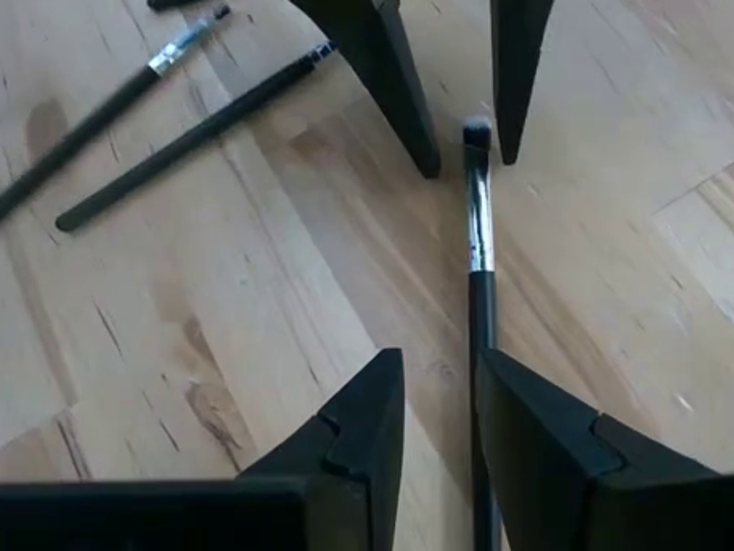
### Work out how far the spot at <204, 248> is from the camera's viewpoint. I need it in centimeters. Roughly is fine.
17 cm

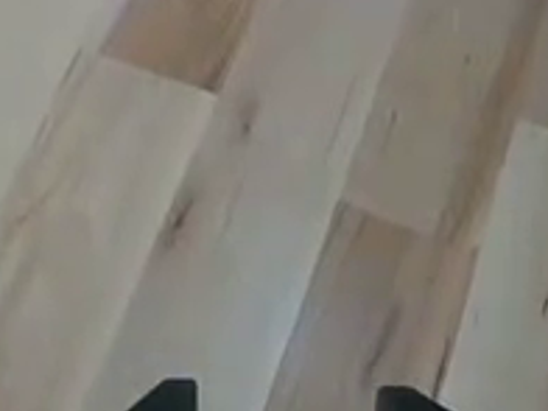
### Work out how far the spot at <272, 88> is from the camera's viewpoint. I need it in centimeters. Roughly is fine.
28 cm

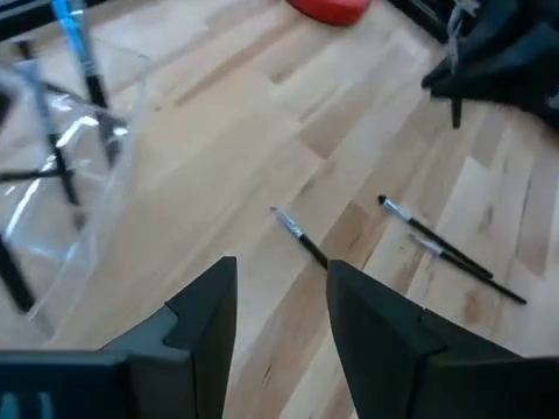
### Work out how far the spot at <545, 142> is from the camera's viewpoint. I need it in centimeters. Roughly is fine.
58 cm

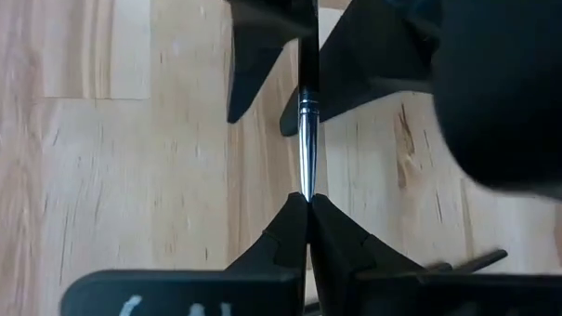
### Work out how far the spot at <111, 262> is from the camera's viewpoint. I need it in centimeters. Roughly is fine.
13 cm

